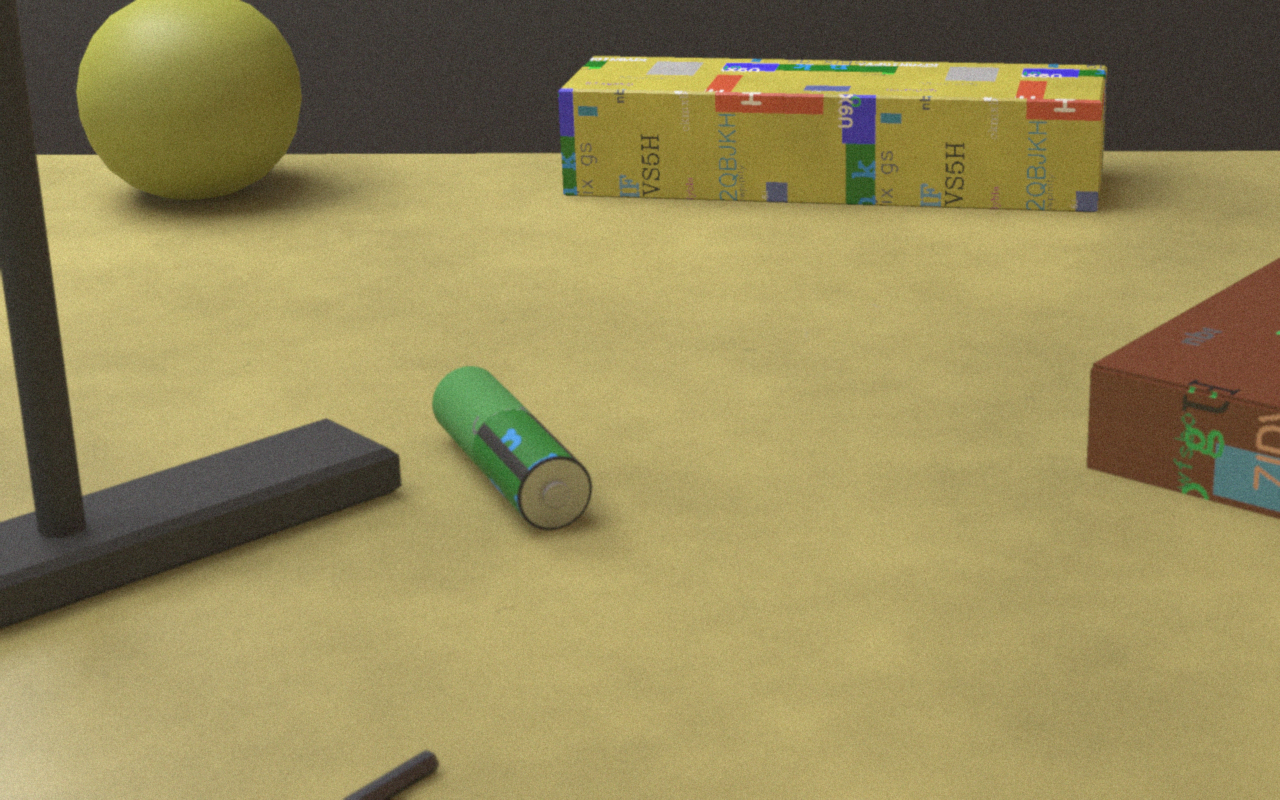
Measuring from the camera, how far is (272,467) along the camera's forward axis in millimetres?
537

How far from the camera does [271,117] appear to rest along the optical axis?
76.4cm

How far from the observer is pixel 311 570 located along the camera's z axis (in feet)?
1.681

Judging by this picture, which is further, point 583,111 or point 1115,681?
point 583,111

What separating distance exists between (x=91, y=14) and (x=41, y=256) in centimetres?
56.7

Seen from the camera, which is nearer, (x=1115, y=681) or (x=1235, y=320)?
(x=1115, y=681)

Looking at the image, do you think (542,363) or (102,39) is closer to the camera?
(542,363)

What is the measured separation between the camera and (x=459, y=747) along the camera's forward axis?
438 millimetres

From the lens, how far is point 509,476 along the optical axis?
526mm

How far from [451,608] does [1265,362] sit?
0.199 m

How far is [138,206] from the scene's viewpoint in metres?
0.783

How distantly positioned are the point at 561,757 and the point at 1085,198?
14.46 inches

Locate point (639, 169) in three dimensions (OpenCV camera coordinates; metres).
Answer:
(0.000, -0.077, 0.767)

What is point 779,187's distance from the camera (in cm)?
75.9

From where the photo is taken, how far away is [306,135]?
1.029 m

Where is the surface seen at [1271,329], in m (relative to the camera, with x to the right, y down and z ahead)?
(0.153, -0.017, 0.558)

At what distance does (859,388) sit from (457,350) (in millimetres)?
115
